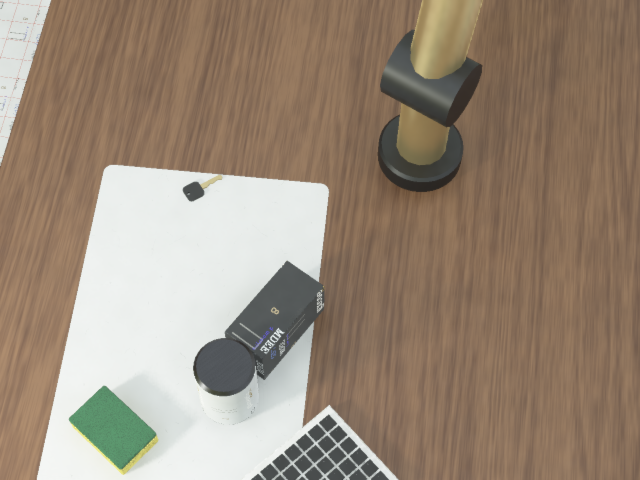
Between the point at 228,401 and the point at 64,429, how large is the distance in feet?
0.74

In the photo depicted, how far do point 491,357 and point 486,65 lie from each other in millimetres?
460

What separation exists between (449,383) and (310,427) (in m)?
0.19

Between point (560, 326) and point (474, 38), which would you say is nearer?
point (560, 326)

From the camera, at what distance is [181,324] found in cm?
154.6

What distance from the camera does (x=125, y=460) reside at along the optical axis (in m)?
1.43

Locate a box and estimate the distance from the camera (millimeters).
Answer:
(278, 316), 1474 millimeters

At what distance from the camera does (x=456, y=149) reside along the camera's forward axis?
163.3cm

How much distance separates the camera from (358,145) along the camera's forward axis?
167.6cm

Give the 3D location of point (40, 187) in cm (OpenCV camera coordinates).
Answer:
(-38.6, -7.3, 164.1)

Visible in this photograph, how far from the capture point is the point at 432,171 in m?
1.62

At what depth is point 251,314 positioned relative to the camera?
4.839 ft

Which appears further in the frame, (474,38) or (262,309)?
(474,38)

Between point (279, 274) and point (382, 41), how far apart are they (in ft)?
1.48

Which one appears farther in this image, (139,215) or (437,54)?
(139,215)

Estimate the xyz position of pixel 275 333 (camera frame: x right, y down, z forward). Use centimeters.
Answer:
(-5.5, 11.5, 146.3)

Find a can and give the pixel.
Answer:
(226, 380)

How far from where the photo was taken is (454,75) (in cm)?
144.9

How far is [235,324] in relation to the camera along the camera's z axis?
146.8 centimetres
